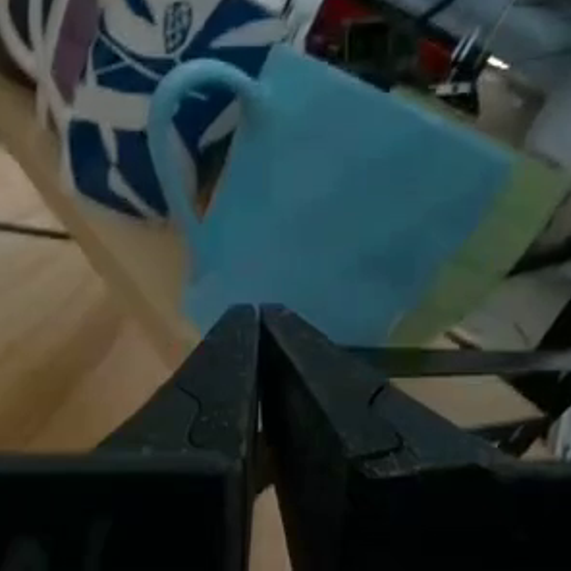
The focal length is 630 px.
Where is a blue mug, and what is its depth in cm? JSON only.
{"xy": [361, 184], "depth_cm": 18.1}
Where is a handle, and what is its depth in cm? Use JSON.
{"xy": [201, 72], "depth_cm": 18.7}
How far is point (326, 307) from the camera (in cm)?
19.6
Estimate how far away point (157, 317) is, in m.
0.217
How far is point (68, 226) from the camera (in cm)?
27.0
